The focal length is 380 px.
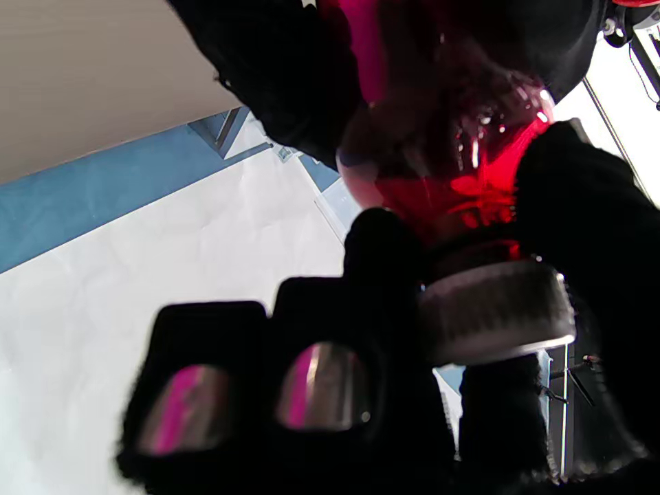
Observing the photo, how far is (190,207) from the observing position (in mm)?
633

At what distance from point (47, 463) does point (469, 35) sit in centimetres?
55.9

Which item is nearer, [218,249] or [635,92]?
[218,249]

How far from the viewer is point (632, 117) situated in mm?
2138

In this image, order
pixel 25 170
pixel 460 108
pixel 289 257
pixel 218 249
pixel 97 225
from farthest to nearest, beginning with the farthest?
pixel 289 257 > pixel 218 249 > pixel 97 225 > pixel 25 170 > pixel 460 108

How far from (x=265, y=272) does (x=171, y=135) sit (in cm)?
27.1

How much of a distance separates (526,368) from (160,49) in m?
0.435

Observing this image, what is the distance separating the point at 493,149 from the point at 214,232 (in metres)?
0.603

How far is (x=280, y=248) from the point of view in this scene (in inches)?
28.58

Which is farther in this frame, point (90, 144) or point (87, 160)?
point (87, 160)

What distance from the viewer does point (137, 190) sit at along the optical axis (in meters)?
0.591

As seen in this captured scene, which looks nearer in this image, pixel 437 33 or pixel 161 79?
pixel 437 33

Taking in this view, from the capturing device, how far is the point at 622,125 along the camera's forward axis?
7.186 feet

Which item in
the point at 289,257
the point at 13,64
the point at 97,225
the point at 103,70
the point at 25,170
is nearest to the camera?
the point at 13,64

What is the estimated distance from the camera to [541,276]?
0.078m

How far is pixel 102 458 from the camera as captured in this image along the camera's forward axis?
1.537 feet

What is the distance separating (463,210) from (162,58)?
16.62 inches

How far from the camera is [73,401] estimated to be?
0.471m

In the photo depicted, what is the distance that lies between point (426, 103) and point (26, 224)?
0.554m

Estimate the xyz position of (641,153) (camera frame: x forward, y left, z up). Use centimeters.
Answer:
(220.7, -205.0, 62.0)

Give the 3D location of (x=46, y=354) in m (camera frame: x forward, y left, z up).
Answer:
(0.469, 0.318, -0.121)

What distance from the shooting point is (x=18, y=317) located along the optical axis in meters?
0.465

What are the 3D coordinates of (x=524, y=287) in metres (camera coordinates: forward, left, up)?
(0.078, -0.043, -0.009)
